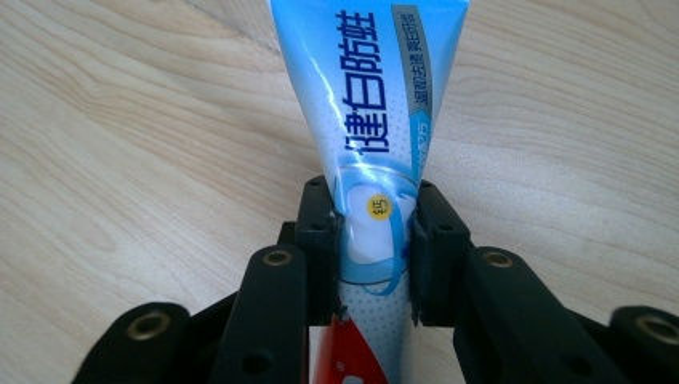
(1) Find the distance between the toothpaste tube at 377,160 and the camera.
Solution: approximately 84 mm
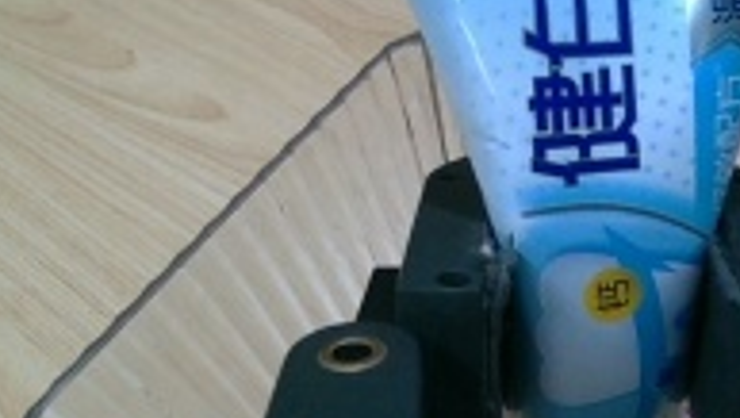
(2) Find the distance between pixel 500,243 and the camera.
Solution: approximately 86 mm
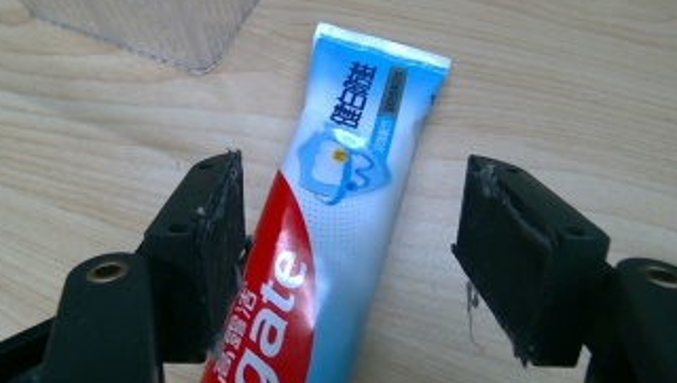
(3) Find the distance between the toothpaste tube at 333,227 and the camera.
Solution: approximately 144 mm
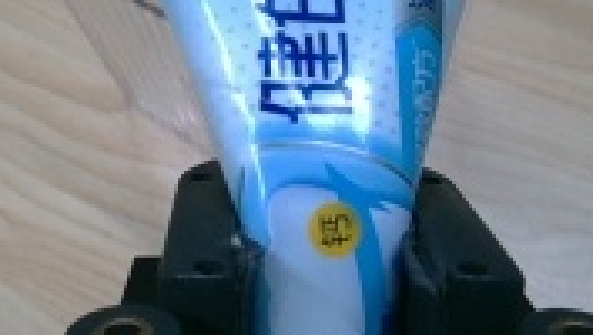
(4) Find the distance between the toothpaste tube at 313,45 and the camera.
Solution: approximately 85 mm
